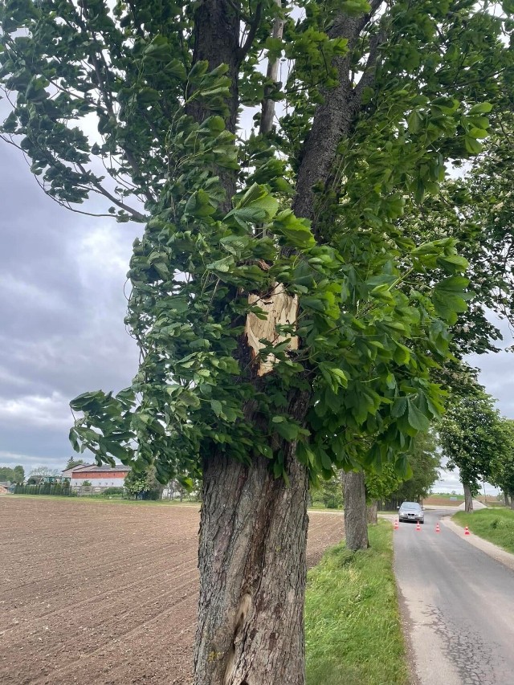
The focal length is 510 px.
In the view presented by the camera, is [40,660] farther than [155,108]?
Yes

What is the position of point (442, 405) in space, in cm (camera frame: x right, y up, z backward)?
(109, -37, -300)

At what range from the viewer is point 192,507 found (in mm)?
59406

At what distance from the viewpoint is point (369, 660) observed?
6.07m

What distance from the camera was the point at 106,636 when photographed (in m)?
8.84

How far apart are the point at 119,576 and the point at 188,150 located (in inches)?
559

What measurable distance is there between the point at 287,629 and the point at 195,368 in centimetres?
189

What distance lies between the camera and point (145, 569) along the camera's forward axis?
1554 centimetres

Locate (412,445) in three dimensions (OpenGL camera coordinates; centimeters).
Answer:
(95, -63, -310)

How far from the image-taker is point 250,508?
330 cm

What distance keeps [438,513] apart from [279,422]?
5489 centimetres

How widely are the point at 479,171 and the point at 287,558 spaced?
8925 millimetres

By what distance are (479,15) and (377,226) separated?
2383mm

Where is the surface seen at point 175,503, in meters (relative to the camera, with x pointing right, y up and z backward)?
(-10.64, -21.06, -66.31)

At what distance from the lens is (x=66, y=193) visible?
13.4ft

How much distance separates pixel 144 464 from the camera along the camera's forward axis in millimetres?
2818

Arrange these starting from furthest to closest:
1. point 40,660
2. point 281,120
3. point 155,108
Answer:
1. point 40,660
2. point 281,120
3. point 155,108

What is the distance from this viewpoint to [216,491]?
3387 millimetres

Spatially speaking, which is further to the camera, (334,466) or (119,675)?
(119,675)

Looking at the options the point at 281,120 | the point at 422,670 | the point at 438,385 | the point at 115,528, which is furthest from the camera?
the point at 115,528

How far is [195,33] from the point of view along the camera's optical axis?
4.11 m

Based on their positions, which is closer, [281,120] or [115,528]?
[281,120]

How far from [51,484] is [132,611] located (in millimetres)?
70408
